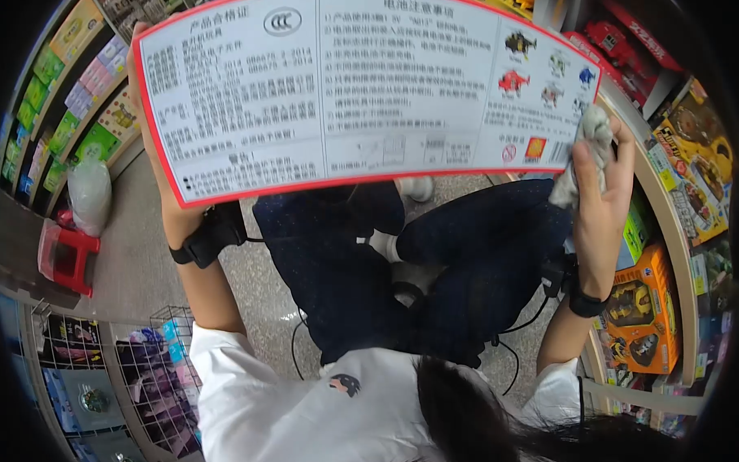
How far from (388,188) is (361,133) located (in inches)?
14.38

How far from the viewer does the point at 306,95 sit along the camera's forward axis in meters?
0.091

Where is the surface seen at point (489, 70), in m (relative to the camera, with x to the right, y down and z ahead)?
(0.060, -0.079, 0.094)

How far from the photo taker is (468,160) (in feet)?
0.425

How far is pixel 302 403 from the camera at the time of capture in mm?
222

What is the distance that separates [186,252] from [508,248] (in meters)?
0.416

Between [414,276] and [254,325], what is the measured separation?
49.3 cm

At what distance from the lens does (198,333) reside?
0.808 feet

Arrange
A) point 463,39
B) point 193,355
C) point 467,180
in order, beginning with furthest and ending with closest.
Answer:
point 467,180
point 193,355
point 463,39

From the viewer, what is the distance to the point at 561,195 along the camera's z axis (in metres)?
0.155

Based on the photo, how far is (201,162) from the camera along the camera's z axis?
97 millimetres

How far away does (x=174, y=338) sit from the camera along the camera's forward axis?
0.455 metres

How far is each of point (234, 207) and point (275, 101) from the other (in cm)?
18.7

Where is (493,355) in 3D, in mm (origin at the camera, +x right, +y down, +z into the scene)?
(343, 345, 564)

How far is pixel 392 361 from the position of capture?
33.8cm

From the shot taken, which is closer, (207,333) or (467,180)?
(207,333)

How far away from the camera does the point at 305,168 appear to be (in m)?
0.115

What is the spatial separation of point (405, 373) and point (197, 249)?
1.022 feet

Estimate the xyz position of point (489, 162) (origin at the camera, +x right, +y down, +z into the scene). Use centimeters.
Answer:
(7.2, -4.1, 13.2)

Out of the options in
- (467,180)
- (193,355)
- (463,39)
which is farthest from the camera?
(467,180)

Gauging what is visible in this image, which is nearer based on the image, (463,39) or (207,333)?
(463,39)

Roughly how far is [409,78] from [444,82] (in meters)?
0.018

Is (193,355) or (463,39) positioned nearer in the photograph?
(463,39)
